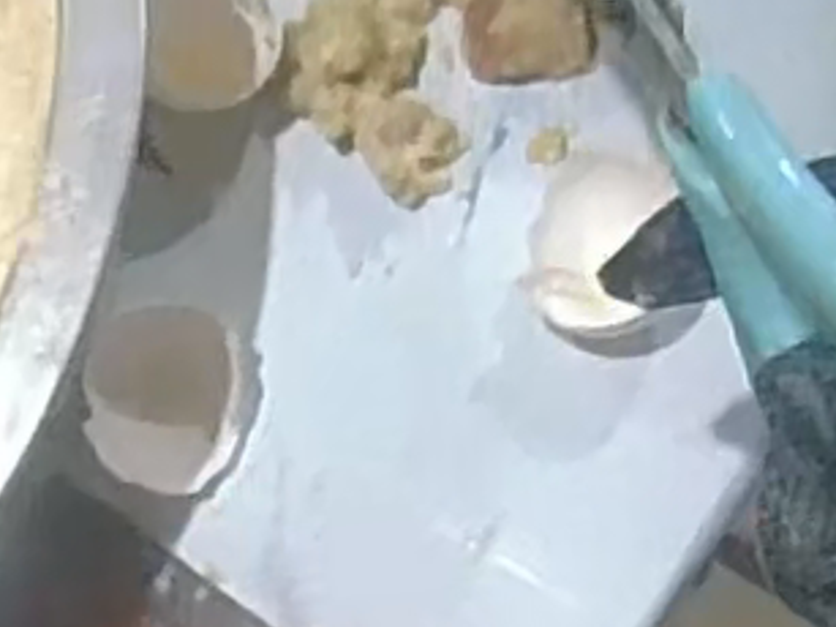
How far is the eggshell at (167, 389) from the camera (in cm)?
38.1
